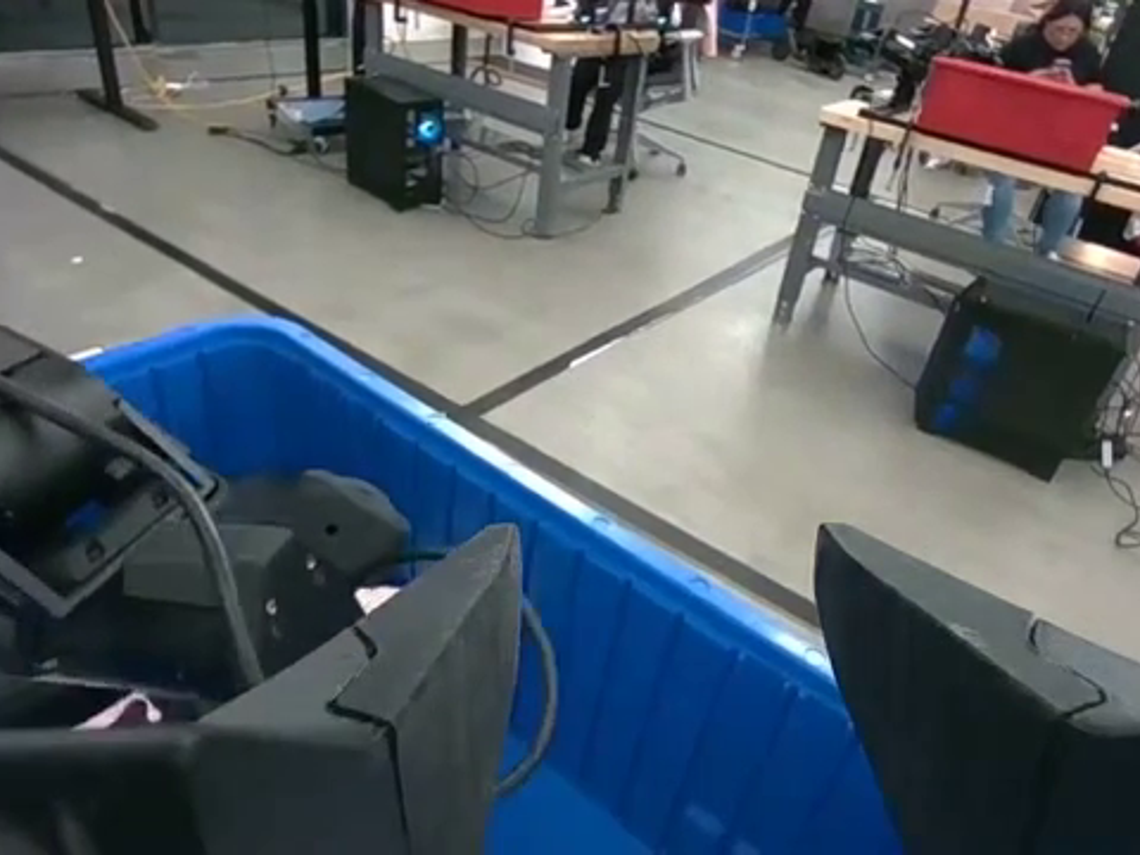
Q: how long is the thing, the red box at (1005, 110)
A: about 1.8 ft
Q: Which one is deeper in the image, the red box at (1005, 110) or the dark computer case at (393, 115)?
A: the dark computer case
